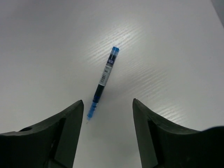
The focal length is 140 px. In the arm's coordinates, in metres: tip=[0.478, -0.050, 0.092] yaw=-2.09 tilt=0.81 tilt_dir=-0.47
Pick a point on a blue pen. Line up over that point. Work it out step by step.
Blue pen: pixel (104, 78)
Spot straight below the gripper: (111, 94)
Error right in the image ≈ -0.009 m
Error up in the image ≈ 0.025 m
Image right, in the arm's axes = (cos(yaw), sin(yaw)) = (cos(-2.09), sin(-2.09)) = (-0.496, -0.868)
Image up, in the arm's axes = (-sin(yaw), cos(yaw)) = (0.868, -0.496)
Move = error right × image right + error up × image up = -0.009 × (-0.496, -0.868) + 0.025 × (0.868, -0.496) = (0.026, -0.005) m
New position = tip + move = (0.478, -0.050) + (0.026, -0.005) = (0.504, -0.055) m
Distance to move = √(0.026² + (-0.005)²) = 0.026 m
Lined up before moving (within 0.02 m)? 0.026 ≥ 0.02, so no
